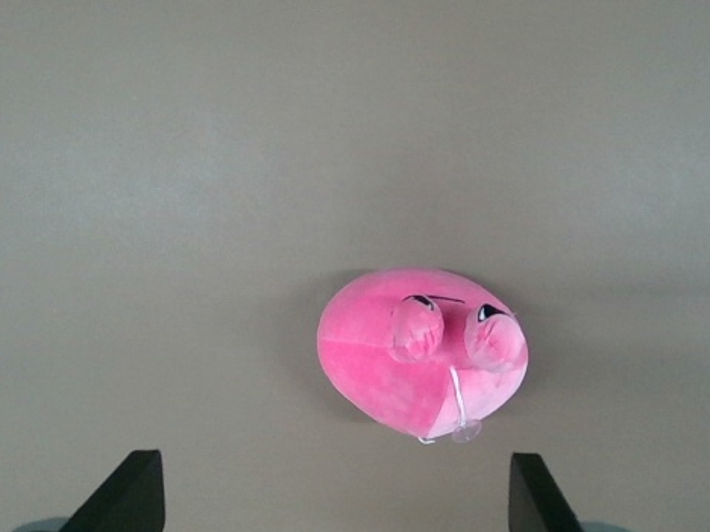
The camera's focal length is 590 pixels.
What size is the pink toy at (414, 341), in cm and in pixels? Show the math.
Real size ≈ 16.3 cm
Edge pixels: (349, 285), (494, 410)
Apparent size = √((494 − 349)² + (410 − 285)²) = 191 px
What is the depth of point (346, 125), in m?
0.593
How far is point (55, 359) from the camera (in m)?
0.599
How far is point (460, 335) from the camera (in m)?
0.455
